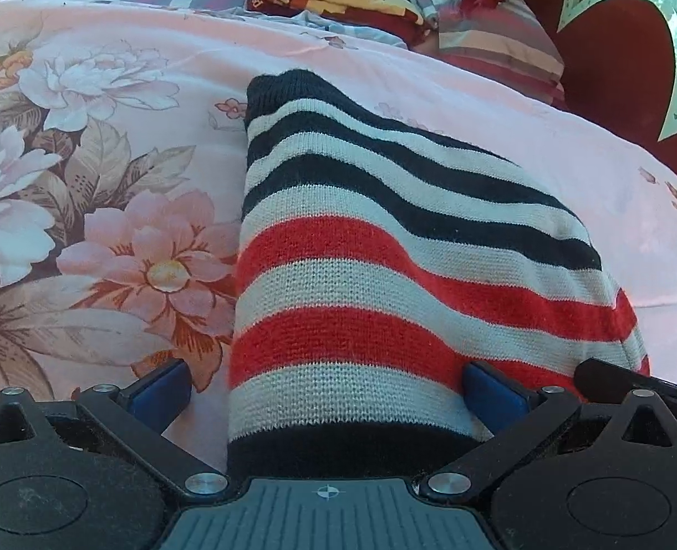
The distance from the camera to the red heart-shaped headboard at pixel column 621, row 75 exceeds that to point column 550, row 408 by 921 millimeters.
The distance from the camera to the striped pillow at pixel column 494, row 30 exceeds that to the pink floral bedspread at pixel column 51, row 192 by 807 millimeters.
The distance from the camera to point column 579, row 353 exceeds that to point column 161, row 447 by 90 millimeters.
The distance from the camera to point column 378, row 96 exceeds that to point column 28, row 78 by 97 millimeters.
